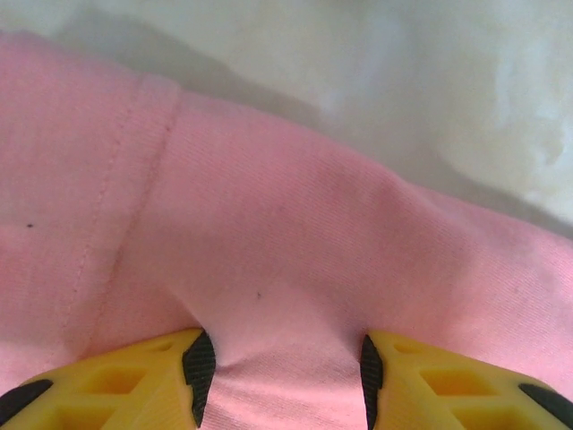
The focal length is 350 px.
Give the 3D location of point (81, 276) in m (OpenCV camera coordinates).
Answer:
(-0.045, 0.013, 0.080)

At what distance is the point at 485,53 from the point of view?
84mm

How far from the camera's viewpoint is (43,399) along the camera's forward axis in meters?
0.06

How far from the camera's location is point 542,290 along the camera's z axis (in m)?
0.10

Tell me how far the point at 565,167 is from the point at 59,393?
13.2 centimetres

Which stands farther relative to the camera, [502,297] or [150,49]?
[502,297]

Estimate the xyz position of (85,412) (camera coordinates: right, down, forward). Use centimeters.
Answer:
(-3.3, 3.3, 6.0)

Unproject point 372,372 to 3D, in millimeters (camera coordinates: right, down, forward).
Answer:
(22, 37, 84)

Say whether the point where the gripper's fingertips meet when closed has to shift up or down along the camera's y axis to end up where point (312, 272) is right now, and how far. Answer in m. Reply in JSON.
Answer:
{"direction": "up", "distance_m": 0.021}

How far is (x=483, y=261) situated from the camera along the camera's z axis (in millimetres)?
94

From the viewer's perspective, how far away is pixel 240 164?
7.7 cm

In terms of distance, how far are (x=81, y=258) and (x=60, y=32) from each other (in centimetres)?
4.6

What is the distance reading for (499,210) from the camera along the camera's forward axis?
9.8 cm

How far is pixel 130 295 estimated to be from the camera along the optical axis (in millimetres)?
83

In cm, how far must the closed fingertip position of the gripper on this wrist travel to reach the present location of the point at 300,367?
0.8

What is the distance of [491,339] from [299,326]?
5.9 centimetres

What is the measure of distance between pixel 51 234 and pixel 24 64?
0.03m

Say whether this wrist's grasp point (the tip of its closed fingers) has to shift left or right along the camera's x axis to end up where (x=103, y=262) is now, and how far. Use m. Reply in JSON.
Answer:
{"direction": "left", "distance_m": 0.041}

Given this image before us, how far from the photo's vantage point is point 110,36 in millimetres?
69

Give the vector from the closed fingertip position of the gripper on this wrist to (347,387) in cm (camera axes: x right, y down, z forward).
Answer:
(1.8, 1.4, 0.5)

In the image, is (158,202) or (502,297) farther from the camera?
(502,297)

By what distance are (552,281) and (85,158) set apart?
127mm

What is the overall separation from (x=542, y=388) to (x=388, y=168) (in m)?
0.05

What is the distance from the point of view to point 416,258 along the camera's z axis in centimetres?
9.1

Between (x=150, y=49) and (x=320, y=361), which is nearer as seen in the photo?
(x=150, y=49)
